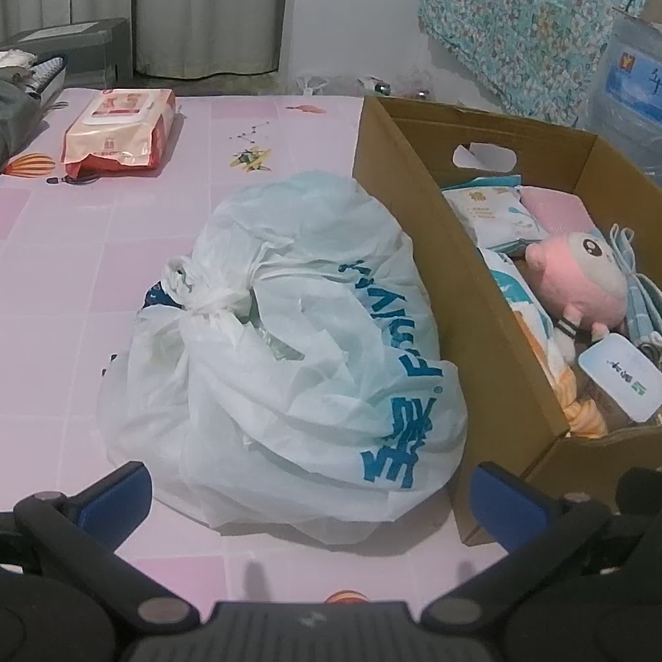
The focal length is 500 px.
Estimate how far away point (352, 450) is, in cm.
21.3
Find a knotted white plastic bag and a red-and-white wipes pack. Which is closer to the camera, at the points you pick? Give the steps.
Knotted white plastic bag: at (293, 350), depth ~ 23.8 cm
Red-and-white wipes pack: at (121, 128), depth ~ 47.5 cm
Comparison: 23.8 < 47.5
Closer to the camera: knotted white plastic bag
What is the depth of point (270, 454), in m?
0.22
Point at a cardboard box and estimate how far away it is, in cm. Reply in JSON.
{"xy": [638, 450], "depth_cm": 19.5}
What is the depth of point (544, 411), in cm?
19.7
